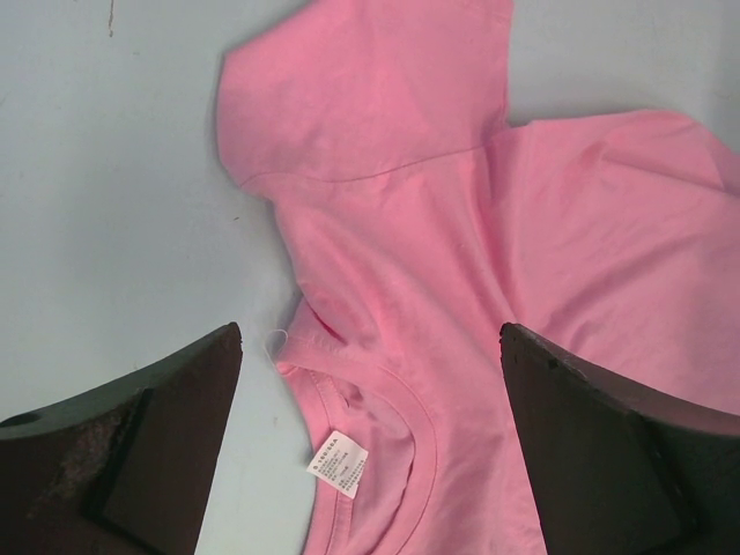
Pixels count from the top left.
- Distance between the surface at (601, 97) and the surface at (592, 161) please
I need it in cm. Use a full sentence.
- The straight-line distance between the surface at (601, 97) and the surface at (592, 161) is 5.3 cm.
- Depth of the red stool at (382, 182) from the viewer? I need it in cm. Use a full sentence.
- This photo doesn't show any red stool.
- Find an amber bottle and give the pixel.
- I'd need a view that shows the amber bottle, and this one doesn't.
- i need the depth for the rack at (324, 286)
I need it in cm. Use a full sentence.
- I can't find the rack in this picture.
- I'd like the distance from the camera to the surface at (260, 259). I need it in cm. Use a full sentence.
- From the lens, the surface at (260, 259) is about 26.5 cm away.
